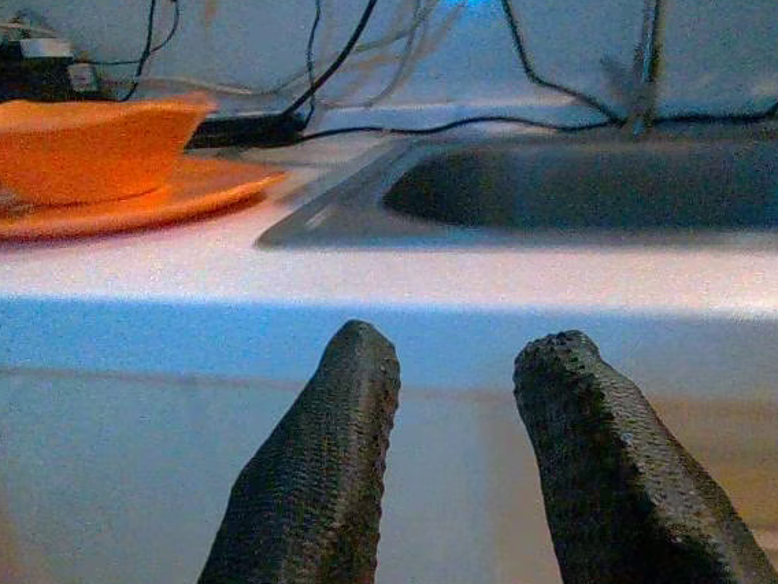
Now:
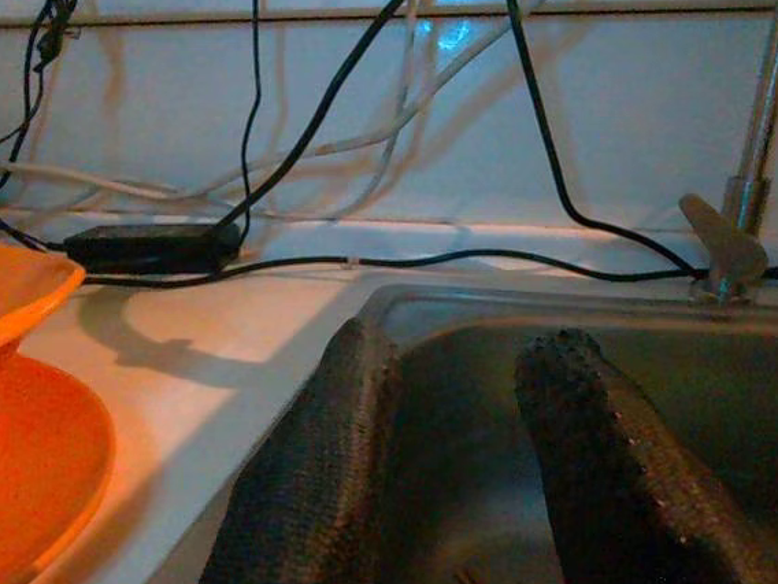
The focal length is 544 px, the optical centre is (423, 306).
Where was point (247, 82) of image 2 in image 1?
[309, 3]
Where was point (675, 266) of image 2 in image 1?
[606, 117]
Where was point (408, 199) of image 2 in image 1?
[423, 85]
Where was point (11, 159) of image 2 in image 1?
[137, 74]
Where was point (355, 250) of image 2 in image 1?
[388, 122]
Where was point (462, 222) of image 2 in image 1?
[462, 100]
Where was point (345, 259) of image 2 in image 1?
[381, 129]
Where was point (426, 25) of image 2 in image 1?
out of view
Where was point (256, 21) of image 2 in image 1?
out of view
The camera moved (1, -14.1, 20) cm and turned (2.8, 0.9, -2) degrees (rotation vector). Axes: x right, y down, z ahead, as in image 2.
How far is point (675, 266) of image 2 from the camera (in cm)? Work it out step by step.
Same point in image 1: (606, 117)
Lens distortion: small
With the camera's turn undone = (606, 117) rotated by (-2.8, -0.9, 2) degrees = (600, 153)
Disparity in y = 153 − 266 = -113 px
Pixels from centre = 153 − 306 = -153 px
Depth = (focal length × move down − pixels from centre × move ahead) ÷ disparity = (544 × (-14.1) − (-153) × 20) ÷ (-113) = (-7670.4 − (-3060)) ÷ (-113) = -4610.4 ÷ (-113) = 40.8 cm
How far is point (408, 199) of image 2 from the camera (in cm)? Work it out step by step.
Same point in image 1: (423, 85)
Lens distortion: small
With the camera's turn undone = (423, 85) rotated by (-2.8, -0.9, 2) degrees = (422, 115)
Disparity in y = 115 − 199 = -84 px
Pixels from centre = 115 − 306 = -191 px
Depth = (focal length × move down − pixels from centre × move ahead) ÷ disparity = (544 × (-14.1) − (-191) × 20) ÷ (-84) = (-7670.4 − (-3820)) ÷ (-84) = -3850.4 ÷ (-84) = 45.8 cm
